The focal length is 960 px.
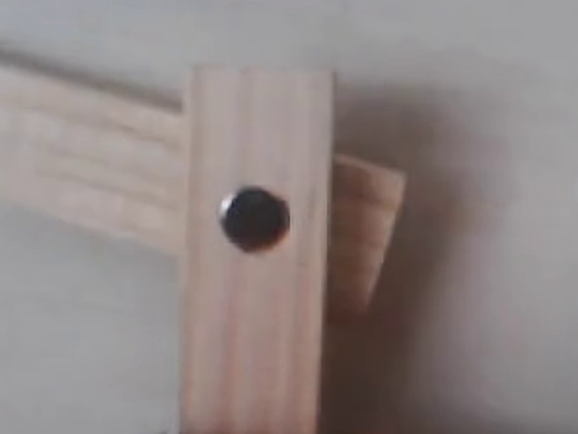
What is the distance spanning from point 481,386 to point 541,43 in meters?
0.047

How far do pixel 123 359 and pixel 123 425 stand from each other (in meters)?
0.010

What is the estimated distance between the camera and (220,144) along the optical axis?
0.106 metres

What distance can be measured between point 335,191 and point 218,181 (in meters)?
0.021

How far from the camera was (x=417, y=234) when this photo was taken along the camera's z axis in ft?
0.432

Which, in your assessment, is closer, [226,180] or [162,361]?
[226,180]

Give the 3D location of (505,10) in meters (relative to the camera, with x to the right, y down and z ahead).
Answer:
(0.028, -0.027, 0.126)

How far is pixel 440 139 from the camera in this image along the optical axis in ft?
0.425

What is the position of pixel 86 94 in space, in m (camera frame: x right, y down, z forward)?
(-0.027, -0.016, 0.126)

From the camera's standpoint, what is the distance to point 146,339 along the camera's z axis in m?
0.137

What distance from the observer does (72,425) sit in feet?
0.458

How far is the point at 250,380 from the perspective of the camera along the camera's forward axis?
0.108 meters

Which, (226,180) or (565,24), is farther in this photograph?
(565,24)

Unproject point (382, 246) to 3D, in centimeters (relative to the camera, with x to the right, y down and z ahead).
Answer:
(1.2, 0.4, 12.3)

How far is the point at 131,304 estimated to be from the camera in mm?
136

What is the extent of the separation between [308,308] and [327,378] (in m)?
0.031

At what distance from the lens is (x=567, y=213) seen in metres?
0.129

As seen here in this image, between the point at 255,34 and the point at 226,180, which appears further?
the point at 255,34

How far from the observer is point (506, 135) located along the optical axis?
129 mm

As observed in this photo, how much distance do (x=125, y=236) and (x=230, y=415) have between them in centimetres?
3.2

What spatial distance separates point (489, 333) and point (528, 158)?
0.024 metres
